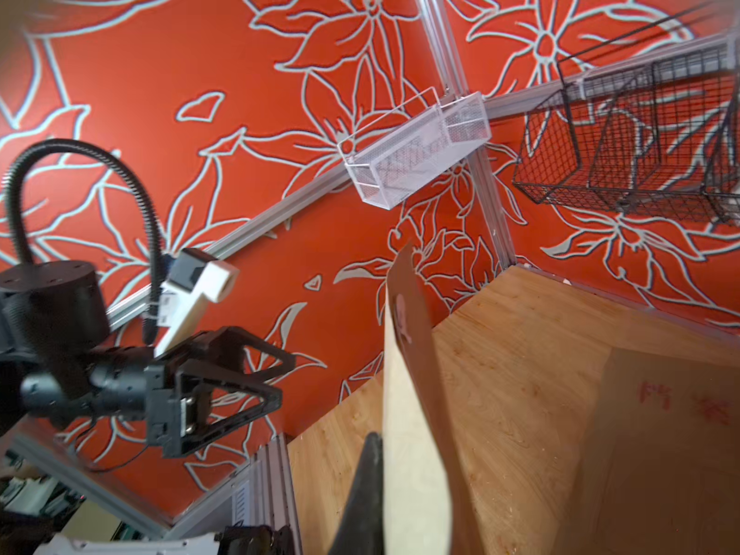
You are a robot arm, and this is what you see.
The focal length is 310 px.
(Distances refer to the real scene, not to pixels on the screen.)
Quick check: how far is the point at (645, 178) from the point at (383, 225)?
About 476 mm, straight-line.
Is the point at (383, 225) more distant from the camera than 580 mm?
yes
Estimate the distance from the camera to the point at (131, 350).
I'd say 293 mm.
